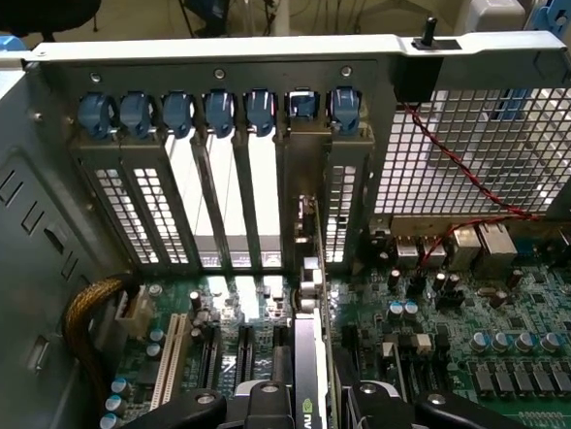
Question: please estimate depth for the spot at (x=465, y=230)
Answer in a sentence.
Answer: Its depth is about 24.8 cm.

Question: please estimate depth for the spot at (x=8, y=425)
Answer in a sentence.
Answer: Its depth is about 14.8 cm.

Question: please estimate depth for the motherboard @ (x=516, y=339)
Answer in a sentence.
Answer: Its depth is about 22.5 cm.

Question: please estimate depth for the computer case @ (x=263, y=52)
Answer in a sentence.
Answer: Its depth is about 15.7 cm.

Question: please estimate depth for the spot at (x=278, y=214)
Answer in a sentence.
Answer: Its depth is about 22.5 cm.

